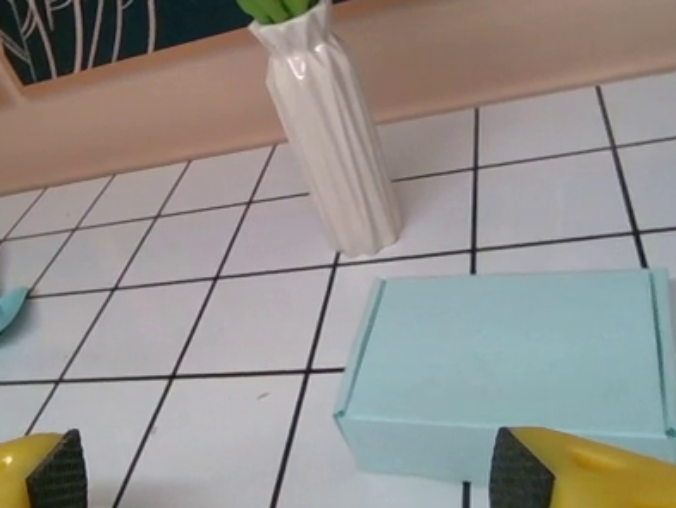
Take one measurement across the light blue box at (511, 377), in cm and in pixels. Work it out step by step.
Physical span ~ 15.2 cm
Opposite edges: (341, 384), (675, 371)
Apparent span = sqrt((675 - 341)**2 + (384 - 371)**2) = 334 px
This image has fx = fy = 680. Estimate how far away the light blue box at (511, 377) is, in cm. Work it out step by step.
Distance from the camera = focal length * physical span / apparent span = 680 * 15.2 / 334 = 30.9 cm
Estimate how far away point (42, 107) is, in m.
0.79
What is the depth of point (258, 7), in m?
0.41
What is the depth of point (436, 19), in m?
0.61
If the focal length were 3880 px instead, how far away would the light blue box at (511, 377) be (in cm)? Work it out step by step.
Distance from the camera = focal length * physical span / apparent span = 3880 * 15.2 / 334 = 176.6 cm
